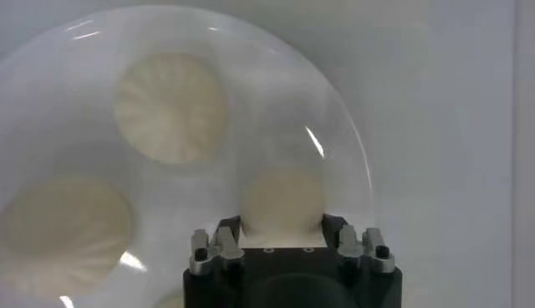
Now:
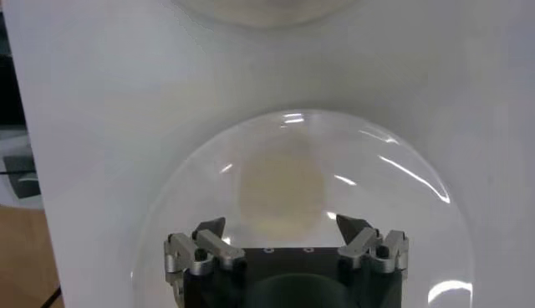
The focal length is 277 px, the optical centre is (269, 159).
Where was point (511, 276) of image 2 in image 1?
[404, 247]
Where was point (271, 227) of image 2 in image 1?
[153, 150]
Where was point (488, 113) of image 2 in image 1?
[409, 78]
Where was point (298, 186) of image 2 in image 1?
[194, 107]
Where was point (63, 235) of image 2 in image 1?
out of view
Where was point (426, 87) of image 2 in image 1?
[355, 35]
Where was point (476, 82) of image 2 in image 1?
[403, 44]
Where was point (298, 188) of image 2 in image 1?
[194, 110]
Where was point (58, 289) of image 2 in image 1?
out of view
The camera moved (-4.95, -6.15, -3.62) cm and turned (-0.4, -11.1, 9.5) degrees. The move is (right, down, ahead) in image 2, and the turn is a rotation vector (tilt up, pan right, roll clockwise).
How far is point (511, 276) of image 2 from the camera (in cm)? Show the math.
Same point in image 1: (404, 247)
Lens distortion: small
Corrected for the turn = (404, 247) rotated by (0.4, 11.1, -9.5) degrees = (493, 225)
Shift in y = 225 - 276 = -51 px
Pixels from centre = 225 - 159 = 66 px
Depth = (focal length * move down - pixels from centre * move ahead) / shift = (277 * (-6.15) - 66 * (-3.62)) / (-51) = (-1703.55 - (-238.92)) / (-51) = -1464.63 / (-51) = 28.7 cm
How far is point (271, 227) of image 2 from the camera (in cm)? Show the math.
Same point in image 1: (153, 150)
Lens distortion: small
Corrected for the turn = (153, 150) rotated by (0.4, 11.1, -9.5) degrees = (212, 163)
Shift in y = 163 - 227 = -64 px
Pixels from centre = 163 - 159 = 4 px
Depth = (focal length * move down - pixels from centre * move ahead) / shift = (277 * (-6.15) - 4 * (-3.62)) / (-64) = (-1703.55 - (-14.48)) / (-64) = -1689.07 / (-64) = 26.4 cm
